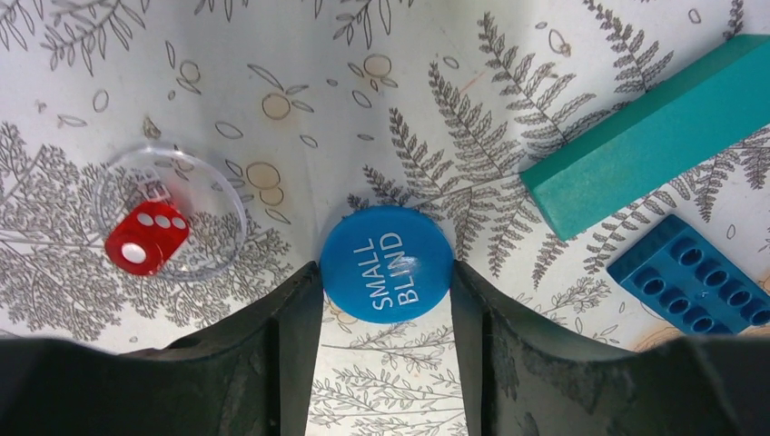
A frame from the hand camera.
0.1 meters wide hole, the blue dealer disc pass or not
yes
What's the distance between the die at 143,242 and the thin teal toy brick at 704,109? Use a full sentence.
The straight-line distance between the die at 143,242 and the thin teal toy brick at 704,109 is 0.171 meters.
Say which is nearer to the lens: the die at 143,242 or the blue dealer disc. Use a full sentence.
Comparing the die at 143,242 and the blue dealer disc, the smaller distance from the camera belongs to the die.
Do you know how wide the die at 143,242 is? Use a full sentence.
The real-world width of the die at 143,242 is close to 0.017 meters.
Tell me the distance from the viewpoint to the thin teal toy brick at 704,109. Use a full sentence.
As far as I can tell, the thin teal toy brick at 704,109 is 0.114 meters from the camera.
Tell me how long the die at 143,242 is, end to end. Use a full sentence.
A ruler laid along the die at 143,242 would read about 0.024 meters.
